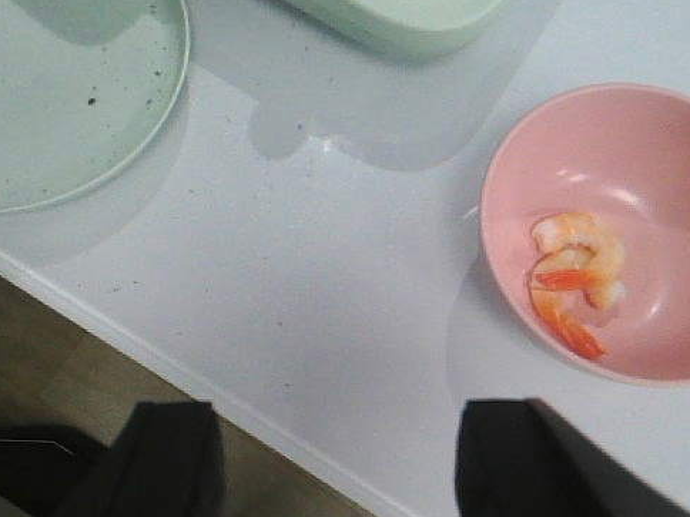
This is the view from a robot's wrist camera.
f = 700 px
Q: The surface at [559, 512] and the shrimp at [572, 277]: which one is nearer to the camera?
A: The surface at [559, 512]
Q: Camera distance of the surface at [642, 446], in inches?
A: Roughly 13.0 in
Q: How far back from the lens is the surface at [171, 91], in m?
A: Roughly 0.357 m
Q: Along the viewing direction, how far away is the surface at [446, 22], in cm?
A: Roughly 32.5 cm
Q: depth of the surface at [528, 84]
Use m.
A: Roughly 0.386 m
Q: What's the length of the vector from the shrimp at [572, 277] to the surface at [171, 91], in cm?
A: Roughly 21.7 cm
